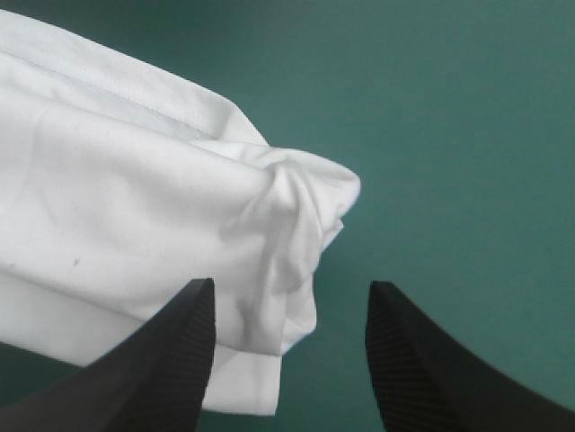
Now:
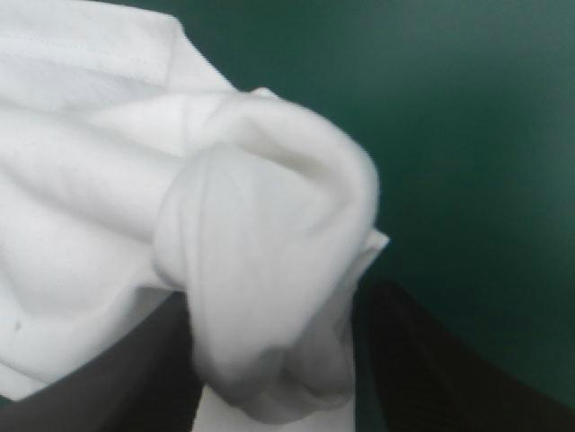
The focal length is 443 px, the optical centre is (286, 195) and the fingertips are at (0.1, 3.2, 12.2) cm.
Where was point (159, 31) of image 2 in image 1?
[209, 101]
